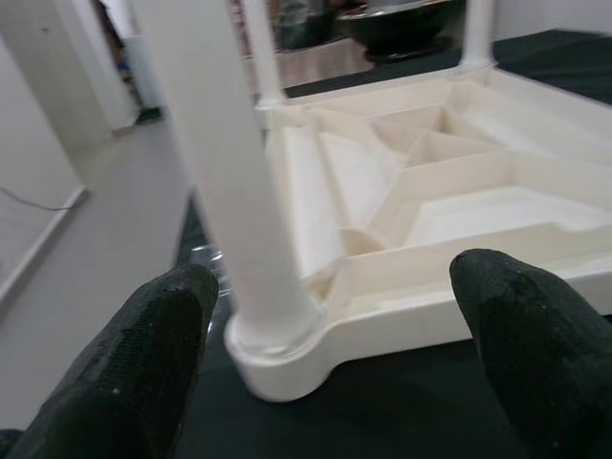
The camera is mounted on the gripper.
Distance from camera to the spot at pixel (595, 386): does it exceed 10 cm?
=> No
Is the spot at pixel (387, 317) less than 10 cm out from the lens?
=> No
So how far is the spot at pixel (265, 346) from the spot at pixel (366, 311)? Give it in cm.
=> 5.5 cm
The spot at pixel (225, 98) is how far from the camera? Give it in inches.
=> 5.9 in
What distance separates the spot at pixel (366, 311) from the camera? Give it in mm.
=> 205 mm
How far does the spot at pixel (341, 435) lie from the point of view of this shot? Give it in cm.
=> 19.5 cm
